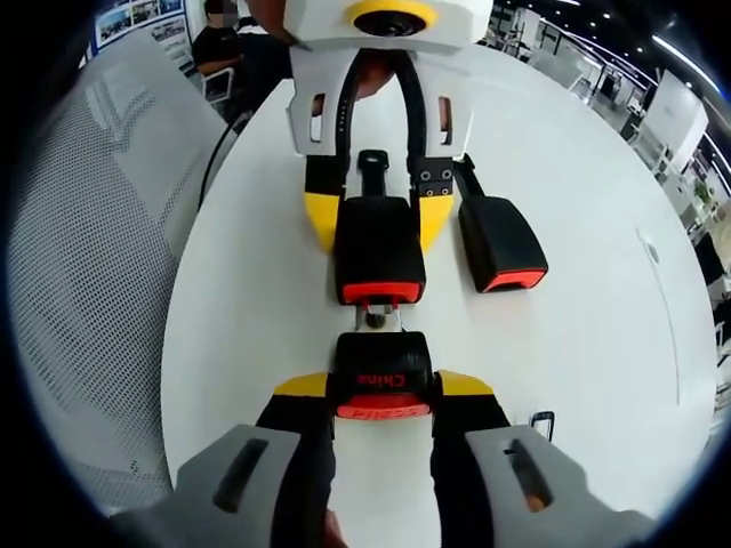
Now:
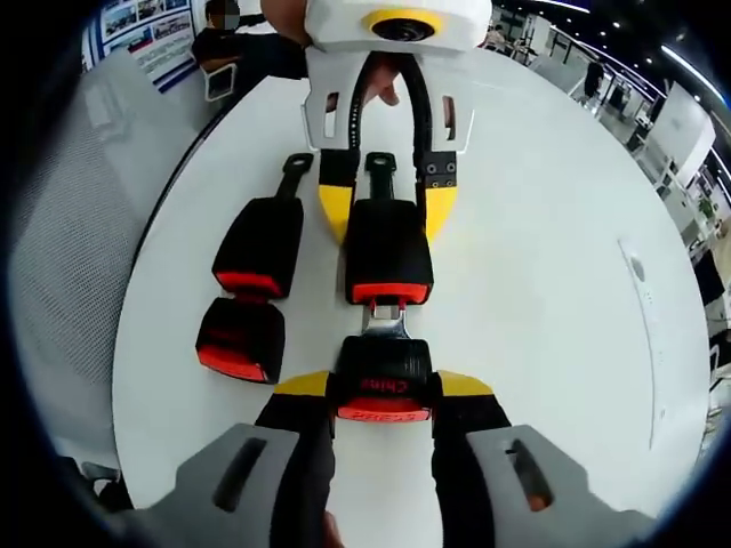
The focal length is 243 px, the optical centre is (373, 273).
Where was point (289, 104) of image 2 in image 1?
hidden
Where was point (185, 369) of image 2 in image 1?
hidden
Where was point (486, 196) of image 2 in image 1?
[542, 196]
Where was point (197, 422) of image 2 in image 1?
hidden
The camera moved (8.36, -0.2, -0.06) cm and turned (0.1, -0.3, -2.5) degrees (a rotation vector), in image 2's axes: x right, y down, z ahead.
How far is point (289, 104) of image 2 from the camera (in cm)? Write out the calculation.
Same point in image 1: hidden, so can't triangulate
Depth ~ 30.4 cm
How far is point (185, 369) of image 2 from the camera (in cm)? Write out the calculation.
Same point in image 1: hidden, so can't triangulate
Depth ~ 12.6 cm
